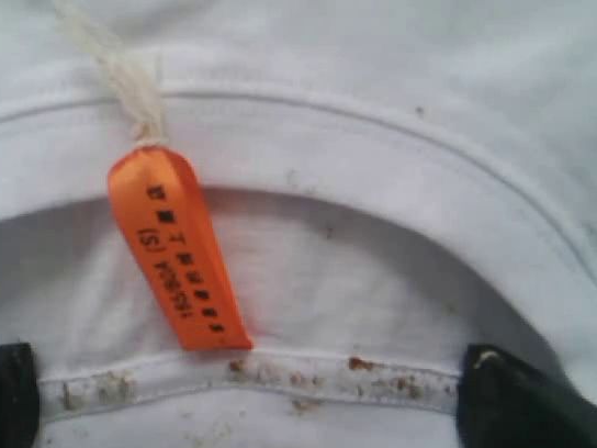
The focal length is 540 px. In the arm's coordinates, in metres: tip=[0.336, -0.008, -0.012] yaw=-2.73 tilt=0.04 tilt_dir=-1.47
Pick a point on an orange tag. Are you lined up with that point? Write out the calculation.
Orange tag: pixel (158, 208)
Where the gripper would land: (253, 383)
Offset right in the picture ≈ -0.017 m
Offset up in the picture ≈ 0.043 m
Picture right, in the arm's axes = (cos(yaw), sin(yaw)) = (cos(-2.73), sin(-2.73)) = (-0.916, -0.400)
Picture up, in the arm's axes = (-sin(yaw), cos(yaw)) = (0.400, -0.916)
Move = offset right × picture right + offset up × picture up = -0.017 × (-0.916, -0.400) + 0.043 × (0.400, -0.916) = (0.033, -0.033) m
Target = tip + move = (0.336, -0.008) + (0.033, -0.033) = (0.369, -0.041) m
Length of the move = √(0.033² + (-0.033)²) = 0.047 m
Lined up (within 0.02 m)? 0.047 ≥ 0.02, so no
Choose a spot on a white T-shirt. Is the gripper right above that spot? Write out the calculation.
White T-shirt: pixel (393, 154)
Where the gripper would land: (253, 383)
Offset right in the picture ≈ 0.026 m
Offset up in the picture ≈ 0.051 m
Picture right, in the arm's axes = (cos(yaw), sin(yaw)) = (cos(-2.73), sin(-2.73)) = (-0.916, -0.400)
Picture up, in the arm's axes = (-sin(yaw), cos(yaw)) = (0.400, -0.916)
Move = offset right × picture right + offset up × picture up = 0.026 × (-0.916, -0.400) + 0.051 × (0.400, -0.916) = (-0.003, -0.057) m
Target = tip + move = (0.336, -0.008) + (-0.003, -0.057) = (0.333, -0.065) m
Length of the move = √((-0.003)² + (-0.057)²) = 0.057 m
Lined up (within 0.02 m)? 0.057 ≥ 0.02, so no
